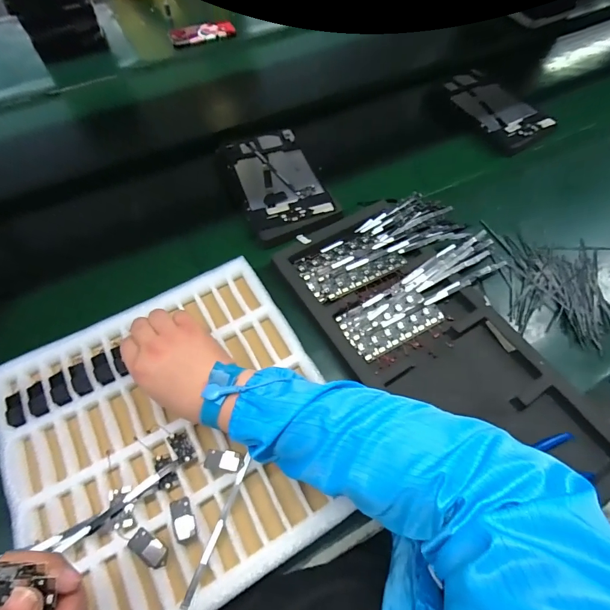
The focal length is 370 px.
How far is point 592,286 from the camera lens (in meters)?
0.57

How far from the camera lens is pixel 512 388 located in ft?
1.63

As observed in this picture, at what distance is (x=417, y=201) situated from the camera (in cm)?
61.2

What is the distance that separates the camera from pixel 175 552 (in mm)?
355

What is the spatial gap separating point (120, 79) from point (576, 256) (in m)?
1.16

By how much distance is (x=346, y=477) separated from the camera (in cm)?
29.9

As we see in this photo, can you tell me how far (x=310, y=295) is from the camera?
53.8 cm

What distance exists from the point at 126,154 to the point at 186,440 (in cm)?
106.9

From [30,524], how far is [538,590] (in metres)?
0.44

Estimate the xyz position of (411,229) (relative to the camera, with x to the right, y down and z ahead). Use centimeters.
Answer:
(17.0, -12.0, 58.8)

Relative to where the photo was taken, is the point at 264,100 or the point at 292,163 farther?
the point at 264,100

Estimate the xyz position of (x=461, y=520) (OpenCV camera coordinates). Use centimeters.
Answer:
(10.4, 14.2, 24.5)

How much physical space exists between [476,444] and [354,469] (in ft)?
0.31

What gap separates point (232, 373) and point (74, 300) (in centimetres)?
39.8

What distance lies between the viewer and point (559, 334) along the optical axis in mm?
534

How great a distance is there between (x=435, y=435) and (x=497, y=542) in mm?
82

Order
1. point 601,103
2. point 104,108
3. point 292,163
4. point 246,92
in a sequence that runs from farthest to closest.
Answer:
point 246,92 → point 104,108 → point 601,103 → point 292,163

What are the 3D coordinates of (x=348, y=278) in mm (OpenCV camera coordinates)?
(64, -39, 546)

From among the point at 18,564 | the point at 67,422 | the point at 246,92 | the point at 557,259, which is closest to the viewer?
the point at 18,564

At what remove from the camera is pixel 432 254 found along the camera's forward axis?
57.4 centimetres

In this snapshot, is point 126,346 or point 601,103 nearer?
point 126,346

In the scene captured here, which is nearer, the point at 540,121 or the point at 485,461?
the point at 485,461

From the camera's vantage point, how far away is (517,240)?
62.0 centimetres
